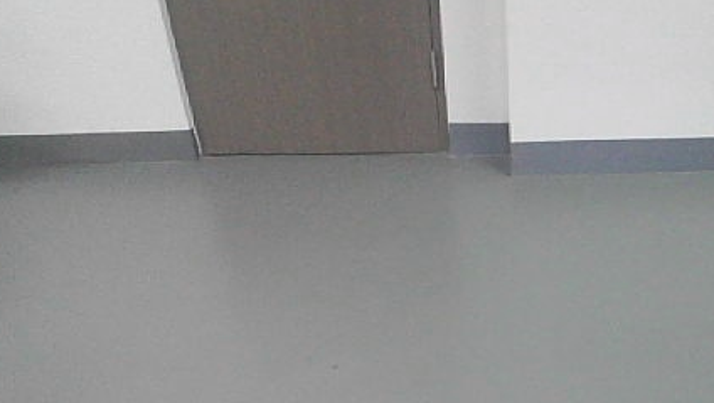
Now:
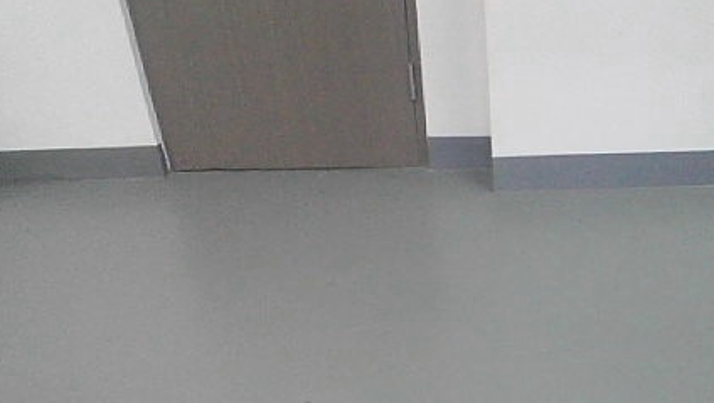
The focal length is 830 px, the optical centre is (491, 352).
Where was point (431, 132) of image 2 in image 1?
[452, 119]
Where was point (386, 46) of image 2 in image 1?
[410, 35]
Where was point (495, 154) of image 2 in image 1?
[514, 139]
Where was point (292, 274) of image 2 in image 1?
[319, 251]
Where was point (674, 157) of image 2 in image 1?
[687, 144]
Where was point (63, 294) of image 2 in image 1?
[103, 268]
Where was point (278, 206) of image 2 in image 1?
[306, 189]
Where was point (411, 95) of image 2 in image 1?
[434, 83]
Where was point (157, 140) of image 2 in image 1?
[190, 126]
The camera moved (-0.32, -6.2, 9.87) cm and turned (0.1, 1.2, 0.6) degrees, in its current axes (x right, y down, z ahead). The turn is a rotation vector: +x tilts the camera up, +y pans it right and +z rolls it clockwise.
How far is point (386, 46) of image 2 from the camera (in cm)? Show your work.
Same point in image 1: (410, 35)
Lens distortion: small
Without the rotation = (410, 35) rotated by (-0.1, -1.2, -0.6) degrees = (389, 37)
Shift in y = 37 − 46 = -9 px, too small to triangulate
Estimated depth ≈ 264.9 cm
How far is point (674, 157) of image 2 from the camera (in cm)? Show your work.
Same point in image 1: (687, 144)
Lens distortion: small
Without the rotation = (687, 144) rotated by (-0.1, -1.2, -0.6) degrees = (666, 145)
Shift in y = 145 − 157 = -12 px
Pixels from centre = 145 − 352 = -207 px
Depth = (focal length × move down − pixels from centre × move ahead) / shift = (830 × (-6.2) − (-207) × 9.87) / (-12) = (-5146 − (-2043.09)) / (-12) = -3102.91 / (-12) = 258.6 cm
